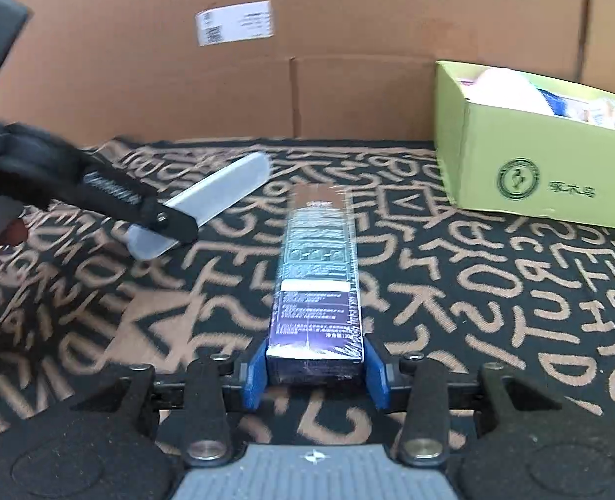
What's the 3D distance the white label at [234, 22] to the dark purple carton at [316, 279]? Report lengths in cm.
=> 33.0 centimetres.
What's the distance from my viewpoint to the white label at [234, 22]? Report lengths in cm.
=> 34.0 centimetres.
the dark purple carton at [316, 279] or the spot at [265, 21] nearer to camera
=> The dark purple carton at [316, 279].
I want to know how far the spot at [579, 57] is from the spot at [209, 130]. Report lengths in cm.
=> 46.7 centimetres.
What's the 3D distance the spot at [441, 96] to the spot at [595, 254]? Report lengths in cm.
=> 21.3 centimetres.
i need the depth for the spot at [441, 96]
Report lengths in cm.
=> 33.1 centimetres.
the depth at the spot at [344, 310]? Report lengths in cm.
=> 13.9 centimetres.
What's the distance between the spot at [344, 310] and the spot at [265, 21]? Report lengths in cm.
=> 33.8 centimetres.
